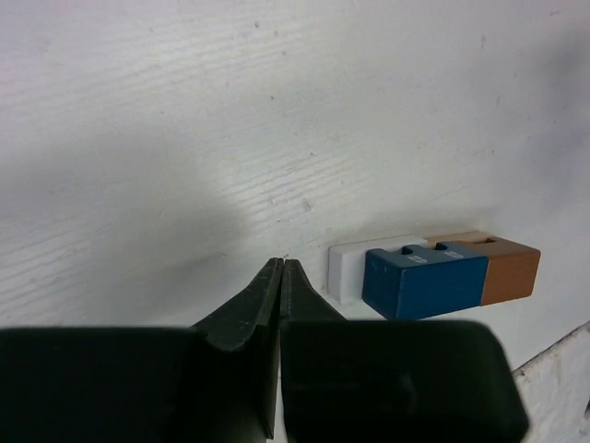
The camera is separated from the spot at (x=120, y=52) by 15.1 cm.
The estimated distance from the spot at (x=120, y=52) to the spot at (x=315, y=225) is 12.9 cm.
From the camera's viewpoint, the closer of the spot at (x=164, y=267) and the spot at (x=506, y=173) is the spot at (x=164, y=267).
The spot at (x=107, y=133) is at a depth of 15.6 cm.
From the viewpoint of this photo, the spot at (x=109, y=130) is 15.6 cm away.
